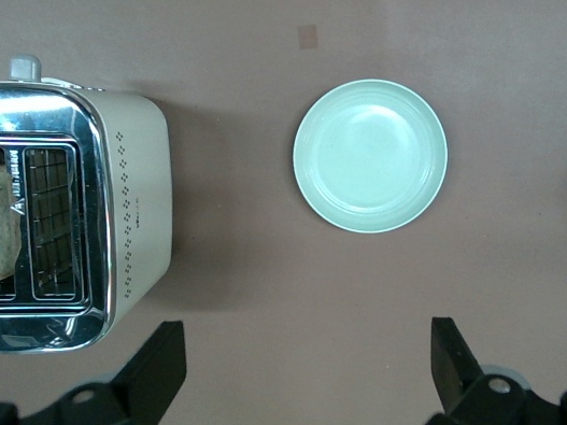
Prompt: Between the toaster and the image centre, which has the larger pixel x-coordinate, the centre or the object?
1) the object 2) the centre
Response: 2

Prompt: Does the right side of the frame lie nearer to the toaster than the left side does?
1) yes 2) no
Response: 2

